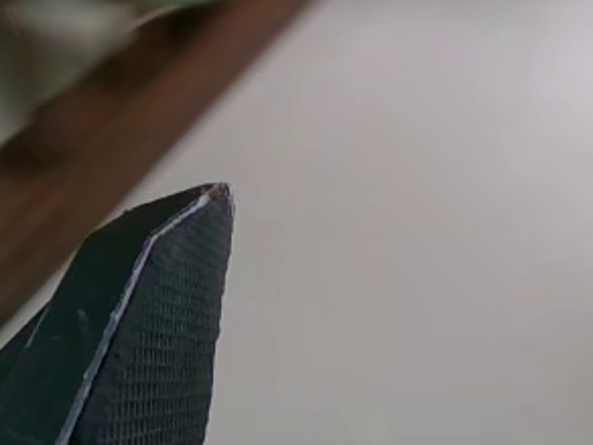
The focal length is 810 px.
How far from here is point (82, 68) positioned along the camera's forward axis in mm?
244

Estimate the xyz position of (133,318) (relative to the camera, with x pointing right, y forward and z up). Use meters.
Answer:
(-0.014, 0.072, -0.008)

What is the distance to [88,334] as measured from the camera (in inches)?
2.70

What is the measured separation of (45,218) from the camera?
0.18 m

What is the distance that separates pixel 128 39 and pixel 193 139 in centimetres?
3.3

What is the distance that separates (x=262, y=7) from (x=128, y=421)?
7.71 inches

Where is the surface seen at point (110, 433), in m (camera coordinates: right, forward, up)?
(-0.014, 0.067, -0.017)

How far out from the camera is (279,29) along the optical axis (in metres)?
0.26

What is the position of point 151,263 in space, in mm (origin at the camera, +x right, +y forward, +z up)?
(-13, 78, -4)

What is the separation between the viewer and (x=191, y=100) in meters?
0.23

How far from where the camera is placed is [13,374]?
0.220ft

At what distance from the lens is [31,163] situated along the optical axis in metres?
0.19

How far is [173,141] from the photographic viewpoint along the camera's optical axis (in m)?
0.23

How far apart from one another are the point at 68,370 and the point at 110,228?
22 millimetres

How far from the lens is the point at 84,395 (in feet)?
0.21

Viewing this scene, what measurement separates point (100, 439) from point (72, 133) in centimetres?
14.5
